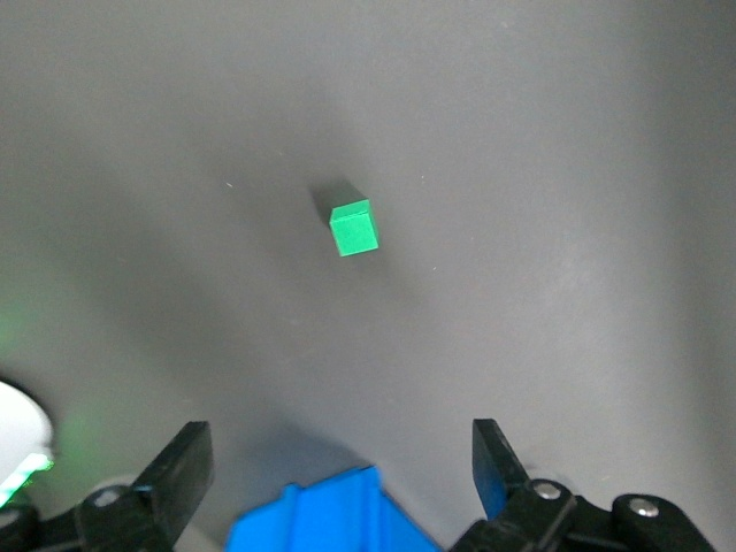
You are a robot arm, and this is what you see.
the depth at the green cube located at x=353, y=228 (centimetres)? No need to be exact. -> 40 cm.
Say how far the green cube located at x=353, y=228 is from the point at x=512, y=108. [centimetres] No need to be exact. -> 17 cm.
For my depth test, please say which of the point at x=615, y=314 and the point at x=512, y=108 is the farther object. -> The point at x=615, y=314.
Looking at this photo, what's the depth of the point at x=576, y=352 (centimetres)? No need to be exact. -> 50 cm.
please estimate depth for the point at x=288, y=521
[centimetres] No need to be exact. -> 58 cm.
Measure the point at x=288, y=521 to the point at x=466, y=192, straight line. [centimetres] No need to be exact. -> 47 cm.
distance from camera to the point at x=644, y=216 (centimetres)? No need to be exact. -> 42 cm.
